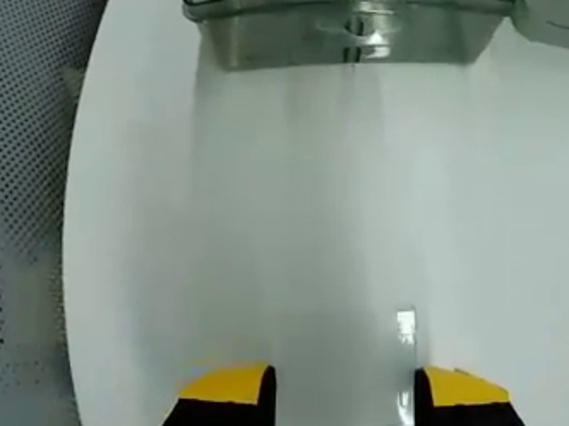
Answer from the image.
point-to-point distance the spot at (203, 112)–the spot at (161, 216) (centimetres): 4.5
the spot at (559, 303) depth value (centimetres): 10.8
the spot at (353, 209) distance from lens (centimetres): 12.7
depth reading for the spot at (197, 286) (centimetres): 13.1
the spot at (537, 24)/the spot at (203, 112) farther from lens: spot at (203, 112)
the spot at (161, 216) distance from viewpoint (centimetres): 13.7
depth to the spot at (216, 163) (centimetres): 13.8
